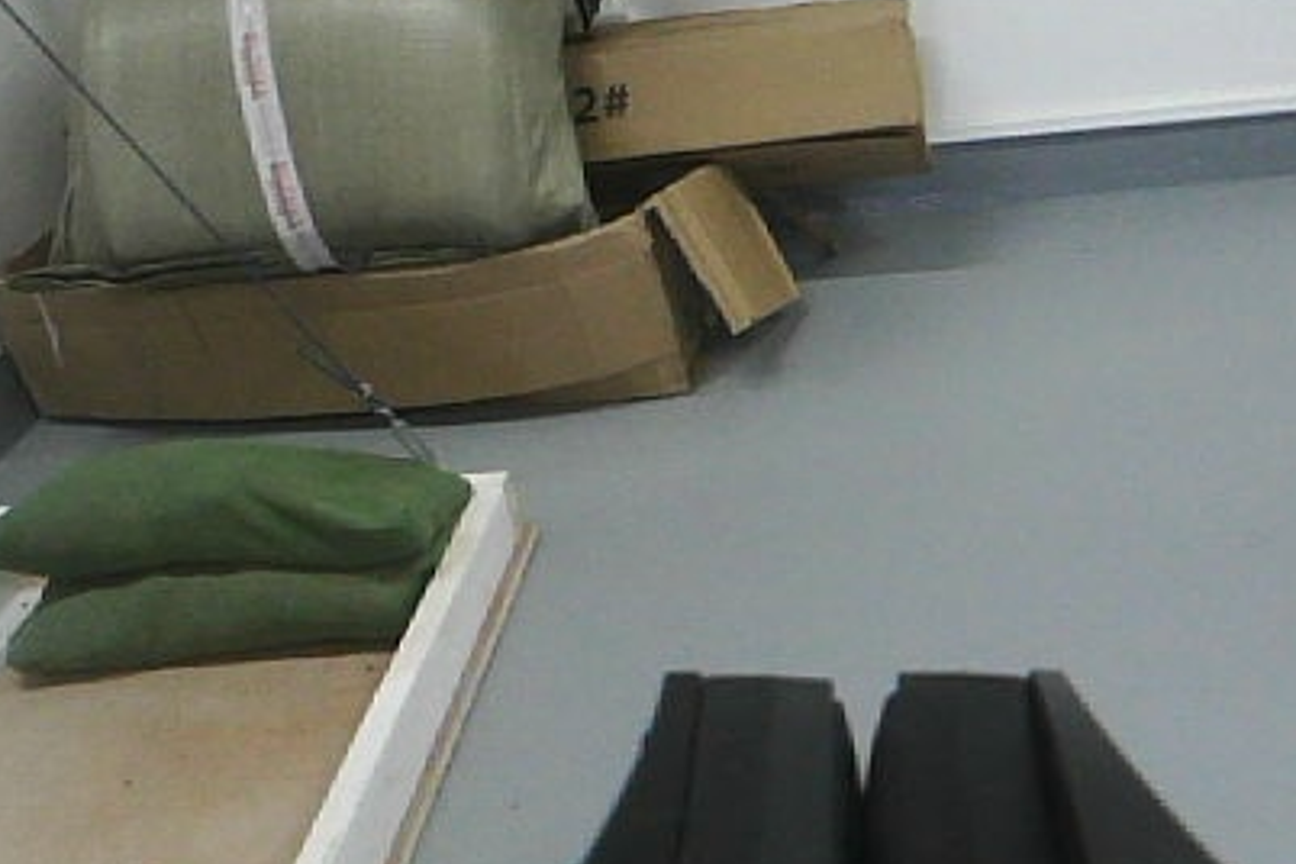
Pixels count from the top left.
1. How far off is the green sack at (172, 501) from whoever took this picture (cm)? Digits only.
160.0
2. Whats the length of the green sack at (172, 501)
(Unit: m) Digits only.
0.456
